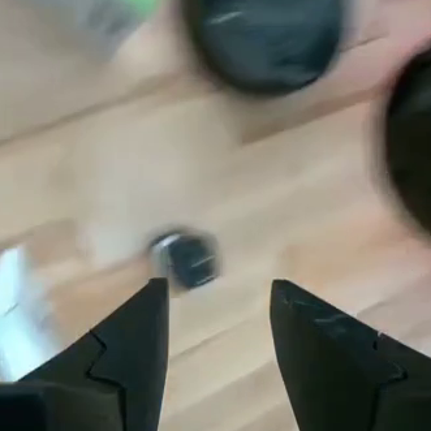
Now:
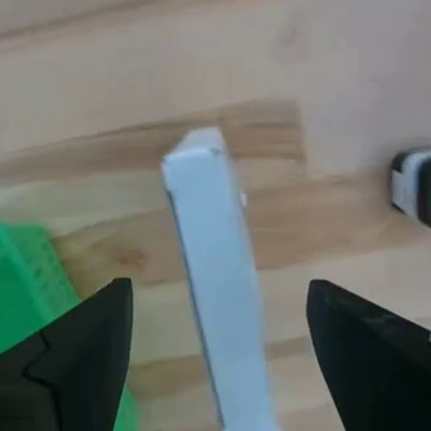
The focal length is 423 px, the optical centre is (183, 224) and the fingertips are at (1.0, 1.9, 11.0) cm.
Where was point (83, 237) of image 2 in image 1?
out of view
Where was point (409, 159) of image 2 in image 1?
[160, 245]
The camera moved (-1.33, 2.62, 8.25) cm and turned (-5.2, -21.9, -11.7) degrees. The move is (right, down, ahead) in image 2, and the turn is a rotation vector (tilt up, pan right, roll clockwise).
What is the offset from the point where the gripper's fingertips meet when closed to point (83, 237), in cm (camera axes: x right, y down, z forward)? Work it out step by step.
Match in image 1: out of view, so can't triangulate
Depth by eye ≈ 22.8 cm
Right of the camera = (x − centre x) × depth / focal length = (83 − 183) × 22.8 / 423 = -5.4 cm
Down from the camera = (y − centre y) × depth / focal length = (237 − 224) × 22.8 / 423 = 0.7 cm
From the fingertips = (right, down, depth) − fingertips = (-5.4, 0.7, 22.8) − (1.0, 1.9, 11.0) = (-6.4, -1.2, 11.8) cm
Between the fingers? no
